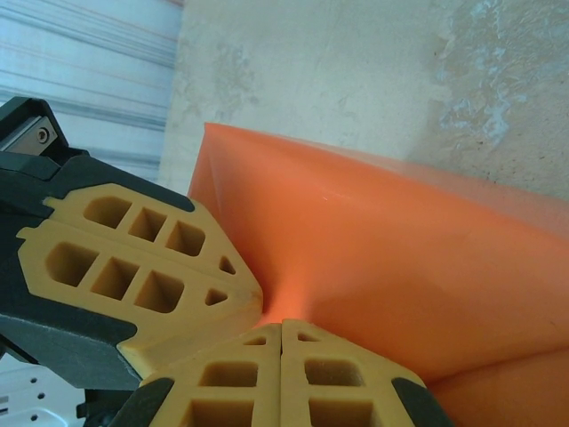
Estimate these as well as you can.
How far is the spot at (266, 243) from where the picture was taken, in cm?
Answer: 10.6 cm.
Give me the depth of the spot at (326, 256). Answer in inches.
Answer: 3.5 in.
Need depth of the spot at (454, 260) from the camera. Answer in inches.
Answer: 2.6 in.
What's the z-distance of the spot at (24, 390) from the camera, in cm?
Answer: 34.5 cm.
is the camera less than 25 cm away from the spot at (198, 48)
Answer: Nope.
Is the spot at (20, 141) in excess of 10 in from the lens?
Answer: Nope.
